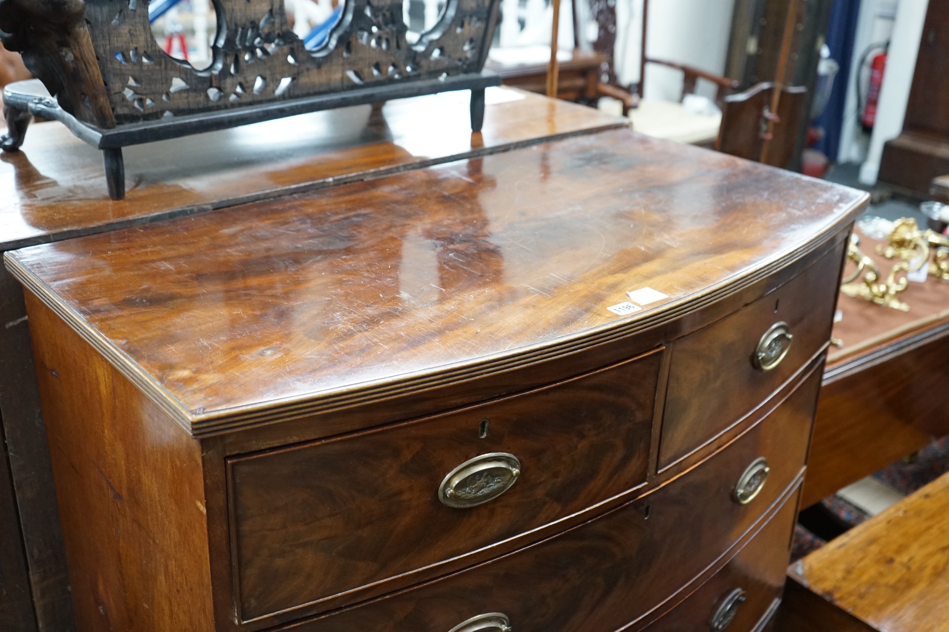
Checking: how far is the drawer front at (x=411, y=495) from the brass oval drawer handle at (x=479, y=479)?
0.07 metres
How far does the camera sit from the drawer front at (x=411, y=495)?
1.32 metres
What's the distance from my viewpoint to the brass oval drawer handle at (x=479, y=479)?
1.35 metres
